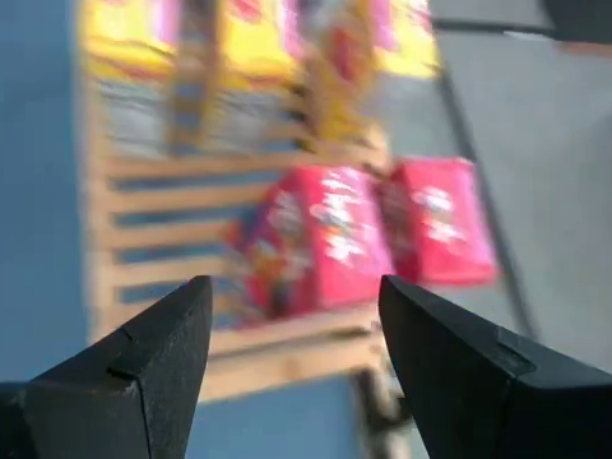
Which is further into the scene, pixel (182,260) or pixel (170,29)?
pixel (182,260)
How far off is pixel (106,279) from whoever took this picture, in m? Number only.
0.275
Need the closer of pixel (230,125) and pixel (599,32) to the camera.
pixel (230,125)
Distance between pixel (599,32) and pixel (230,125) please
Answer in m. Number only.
2.907
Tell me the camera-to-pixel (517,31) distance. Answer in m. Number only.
2.265
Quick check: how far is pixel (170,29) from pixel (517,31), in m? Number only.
2.552
